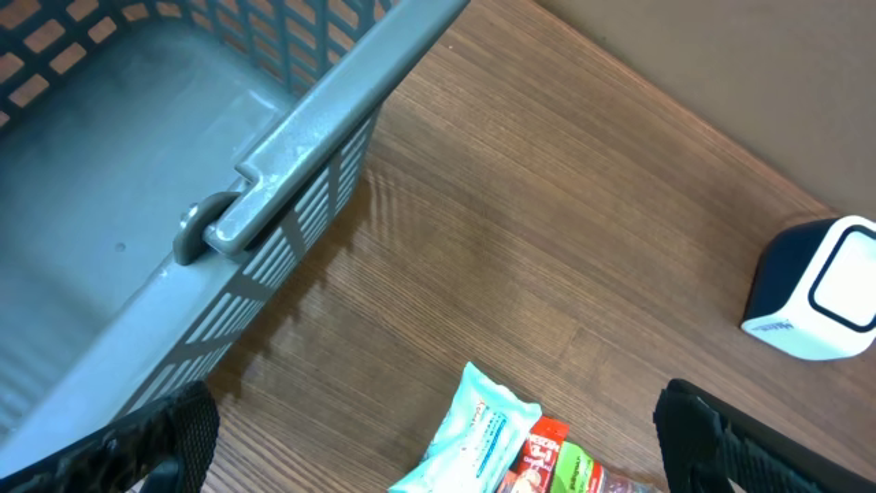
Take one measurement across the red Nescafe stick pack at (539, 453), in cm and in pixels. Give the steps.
Actual size ≈ 3.1 cm
Edges: (522, 447), (556, 459)
Size in pixels = √((556 - 522)² + (459 - 447)²) = 36 px
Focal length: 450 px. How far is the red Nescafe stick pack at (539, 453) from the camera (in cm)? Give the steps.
Depth = focal length · actual size / size in pixels = 450 · 3.1 / 36 = 38.8 cm
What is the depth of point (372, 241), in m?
0.401
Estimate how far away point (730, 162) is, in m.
0.485
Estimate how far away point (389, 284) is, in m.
0.395
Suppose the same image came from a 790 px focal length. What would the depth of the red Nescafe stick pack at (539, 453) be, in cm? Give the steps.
Depth = focal length · actual size / size in pixels = 790 · 3.1 / 36 = 68.0 cm
